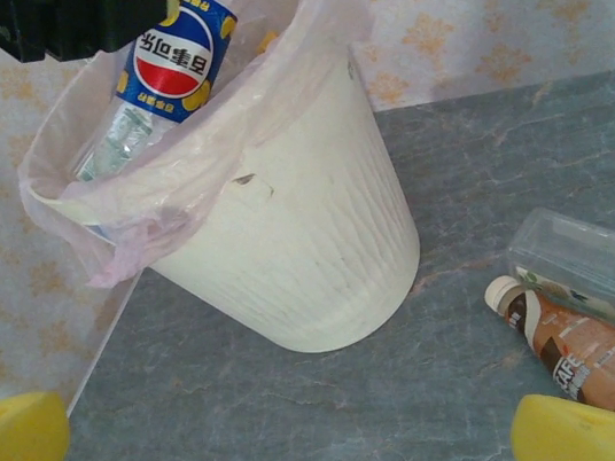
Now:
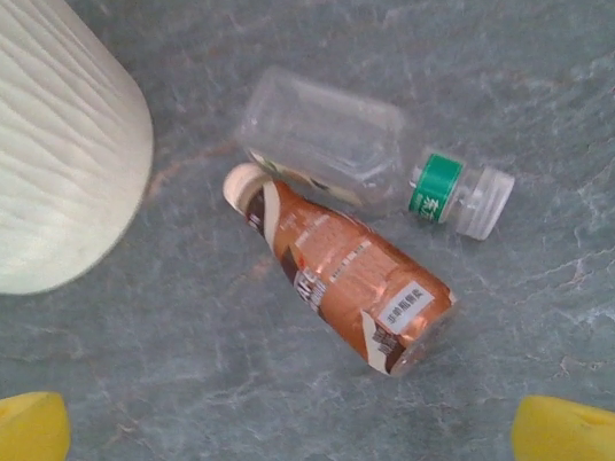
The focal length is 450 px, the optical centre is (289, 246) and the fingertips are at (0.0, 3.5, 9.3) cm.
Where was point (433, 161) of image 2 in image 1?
out of view
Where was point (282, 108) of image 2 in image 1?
[549, 237]
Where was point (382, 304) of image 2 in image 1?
out of view
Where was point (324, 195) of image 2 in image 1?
[578, 305]
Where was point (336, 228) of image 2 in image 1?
[598, 327]
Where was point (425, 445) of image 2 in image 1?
out of view
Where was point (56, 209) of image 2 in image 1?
[366, 287]
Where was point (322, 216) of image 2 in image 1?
[583, 318]
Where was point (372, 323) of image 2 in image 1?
out of view
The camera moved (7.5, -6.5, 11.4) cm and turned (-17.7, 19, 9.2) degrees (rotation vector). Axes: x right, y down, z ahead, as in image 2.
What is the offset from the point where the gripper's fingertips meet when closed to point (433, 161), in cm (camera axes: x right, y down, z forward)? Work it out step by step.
Match in image 1: out of view, so can't triangulate
Depth: about 25.0 cm
Right of the camera = (x - centre x) * depth / focal length = (433 - 289) * 25.0 / 450 = 8.0 cm
Down from the camera = (y - centre y) * depth / focal length = (161 - 246) * 25.0 / 450 = -4.7 cm
Offset = (right, down, depth) - fingertips = (8.0, -4.7, 25.0) - (0.0, 3.5, 9.3) = (8.0, -8.2, 15.7) cm
Between the fingers? no
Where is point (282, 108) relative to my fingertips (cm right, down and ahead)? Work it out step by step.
Match in image 1: (549, 237)
Lens distortion: small
Corrected for the turn = (549, 237) rotated by (17.7, -19, -9.2) degrees = (371, 73)
Disparity in x = 371 - 282 = 89 px
Pixels from centre = 371 - 289 = 82 px
Depth = (focal length * move right - pixels from centre * move ahead) / disparity = (450 * 7.5 - 82 * 11.4) / 89 = (3375 - 934.8) / 89 = 2440.2 / 89 = 27.4 cm
Right of the camera = (x - centre x) * depth / focal length = (282 - 289) * 27.4 / 450 = -0.4 cm
Down from the camera = (y - centre y) * depth / focal length = (108 - 246) * 27.4 / 450 = -8.4 cm
Offset = (right, down, depth) - fingertips = (-0.4, -8.4, 27.4) - (0.0, 3.5, 9.3) = (-0.4, -11.9, 18.1) cm
Between the fingers? no
